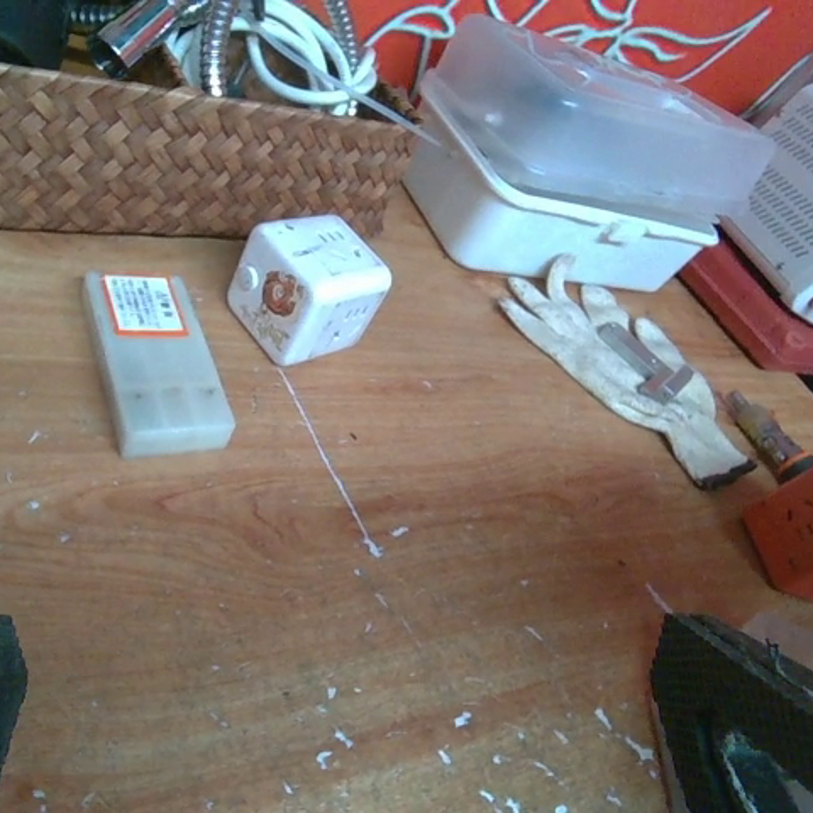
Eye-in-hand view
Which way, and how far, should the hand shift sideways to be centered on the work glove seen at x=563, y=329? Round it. 6 in right to line up with the work glove seen at x=563, y=329.
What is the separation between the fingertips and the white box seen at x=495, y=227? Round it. Approximately 17 in.
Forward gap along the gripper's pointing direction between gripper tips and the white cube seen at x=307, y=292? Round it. The white cube seen at x=307, y=292 is 9 in ahead.
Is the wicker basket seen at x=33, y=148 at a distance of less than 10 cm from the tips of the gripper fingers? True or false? false
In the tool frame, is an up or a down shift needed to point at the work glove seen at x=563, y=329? For pointing at the work glove seen at x=563, y=329, the required vertical shift in the tool frame is down.
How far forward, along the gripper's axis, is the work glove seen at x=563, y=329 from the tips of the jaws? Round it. Approximately 16 in.
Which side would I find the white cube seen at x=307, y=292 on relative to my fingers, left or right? The answer is left.
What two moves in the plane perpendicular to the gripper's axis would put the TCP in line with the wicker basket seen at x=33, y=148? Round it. The alignment correction needed for the wicker basket seen at x=33, y=148 in the gripper frame is 5 in left and 2 in up.
